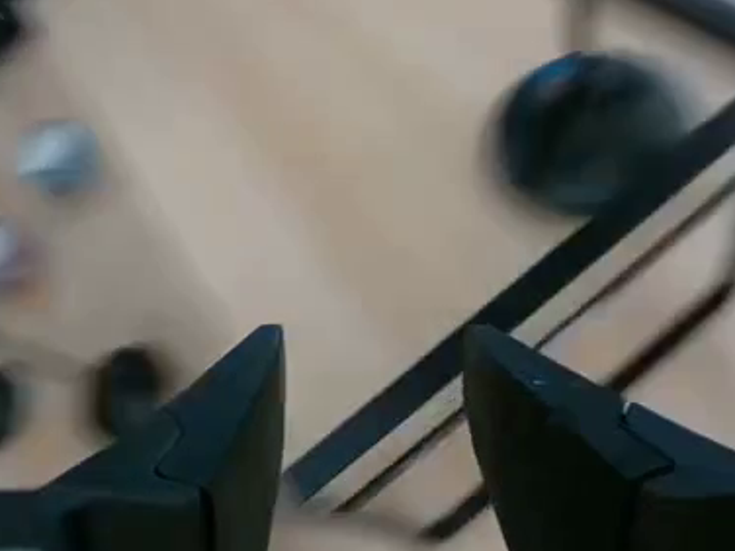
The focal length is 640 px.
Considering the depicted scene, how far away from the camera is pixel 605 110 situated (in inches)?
8.79

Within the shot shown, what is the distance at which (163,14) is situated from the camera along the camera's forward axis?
357mm

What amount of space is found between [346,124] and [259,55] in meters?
0.075

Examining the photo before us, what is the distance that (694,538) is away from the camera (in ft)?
0.182

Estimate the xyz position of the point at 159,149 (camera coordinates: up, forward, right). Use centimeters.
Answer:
(6.3, 31.0, -10.5)

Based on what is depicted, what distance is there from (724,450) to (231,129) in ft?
0.874

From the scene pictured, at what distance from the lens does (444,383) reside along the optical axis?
0.178m

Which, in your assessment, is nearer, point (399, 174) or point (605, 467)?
point (605, 467)

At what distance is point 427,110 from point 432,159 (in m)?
0.026

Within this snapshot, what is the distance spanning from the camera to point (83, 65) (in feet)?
1.186

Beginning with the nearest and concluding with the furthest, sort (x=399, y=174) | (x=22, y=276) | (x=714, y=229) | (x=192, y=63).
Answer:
(x=399, y=174)
(x=192, y=63)
(x=714, y=229)
(x=22, y=276)

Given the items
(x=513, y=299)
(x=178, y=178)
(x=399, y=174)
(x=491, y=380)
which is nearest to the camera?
(x=491, y=380)

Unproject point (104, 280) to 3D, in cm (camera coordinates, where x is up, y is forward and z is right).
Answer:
(-0.4, 48.6, -20.7)

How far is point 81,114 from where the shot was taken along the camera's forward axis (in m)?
0.582

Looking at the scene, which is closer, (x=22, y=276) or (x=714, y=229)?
(x=714, y=229)

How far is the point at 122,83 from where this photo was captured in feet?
1.123

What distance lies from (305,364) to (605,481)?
17.3cm

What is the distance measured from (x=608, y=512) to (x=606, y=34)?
425 mm

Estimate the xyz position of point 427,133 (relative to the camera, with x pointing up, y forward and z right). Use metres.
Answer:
(0.058, 0.260, 0.024)

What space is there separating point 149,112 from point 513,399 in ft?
0.954

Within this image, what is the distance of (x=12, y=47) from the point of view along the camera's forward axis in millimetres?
665

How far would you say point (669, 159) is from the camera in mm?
182

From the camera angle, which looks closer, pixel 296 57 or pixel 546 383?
pixel 546 383
